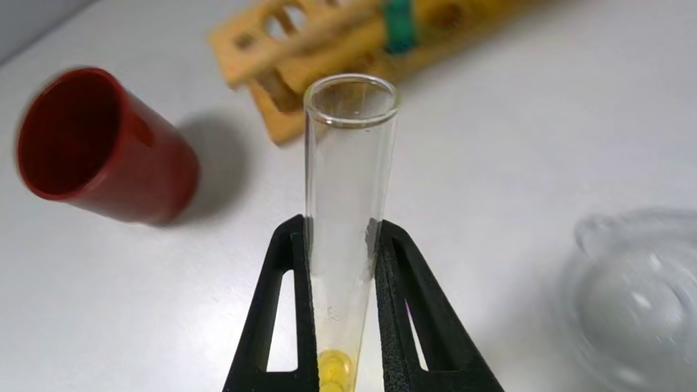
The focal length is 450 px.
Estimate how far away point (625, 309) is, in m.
0.238
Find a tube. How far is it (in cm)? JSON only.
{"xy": [337, 295], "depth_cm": 12.7}
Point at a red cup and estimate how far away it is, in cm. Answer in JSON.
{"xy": [82, 168], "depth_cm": 30.8}
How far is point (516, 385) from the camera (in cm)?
24.8
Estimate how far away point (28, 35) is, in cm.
41.2
